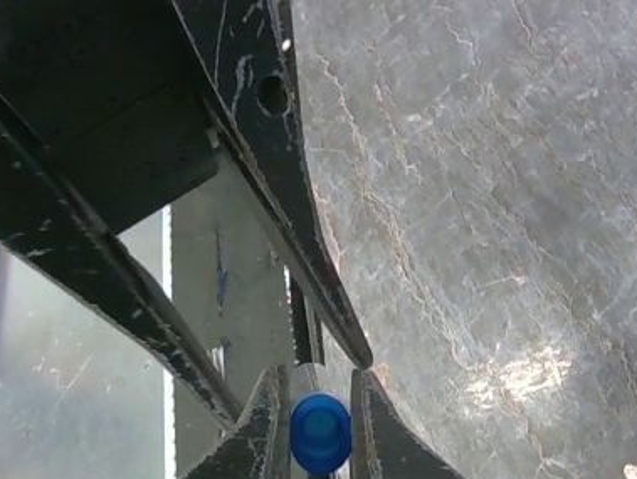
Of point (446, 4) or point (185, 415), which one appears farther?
point (185, 415)

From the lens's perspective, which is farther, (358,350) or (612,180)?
(612,180)

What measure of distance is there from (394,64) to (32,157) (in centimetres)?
31.0

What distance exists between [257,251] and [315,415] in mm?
329

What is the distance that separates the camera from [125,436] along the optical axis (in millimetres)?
478

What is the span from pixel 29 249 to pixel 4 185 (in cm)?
1.5

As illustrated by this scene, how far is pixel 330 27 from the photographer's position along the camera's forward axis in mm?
474

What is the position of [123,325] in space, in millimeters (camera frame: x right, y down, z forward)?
(-46, 21, 156)

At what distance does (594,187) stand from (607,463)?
12.2cm

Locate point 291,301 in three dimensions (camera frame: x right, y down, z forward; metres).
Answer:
(-0.017, 0.039, 0.407)

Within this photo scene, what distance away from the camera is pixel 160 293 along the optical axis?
6.58 inches

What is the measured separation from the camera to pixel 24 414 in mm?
596

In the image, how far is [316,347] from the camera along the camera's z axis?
15.05 inches

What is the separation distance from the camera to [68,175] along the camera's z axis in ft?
0.541

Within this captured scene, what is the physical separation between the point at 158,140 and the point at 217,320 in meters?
0.285

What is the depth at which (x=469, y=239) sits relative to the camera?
0.334 meters

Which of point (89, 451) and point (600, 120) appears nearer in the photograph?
point (600, 120)

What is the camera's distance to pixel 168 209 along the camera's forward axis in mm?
536

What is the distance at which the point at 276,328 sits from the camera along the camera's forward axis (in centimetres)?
40.8

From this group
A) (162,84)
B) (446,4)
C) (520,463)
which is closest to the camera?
(162,84)

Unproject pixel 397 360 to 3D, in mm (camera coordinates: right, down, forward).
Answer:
(41, 63, 339)

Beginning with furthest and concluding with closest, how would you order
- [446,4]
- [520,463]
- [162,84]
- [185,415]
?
[185,415] → [446,4] → [520,463] → [162,84]

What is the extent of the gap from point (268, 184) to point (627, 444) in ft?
0.616
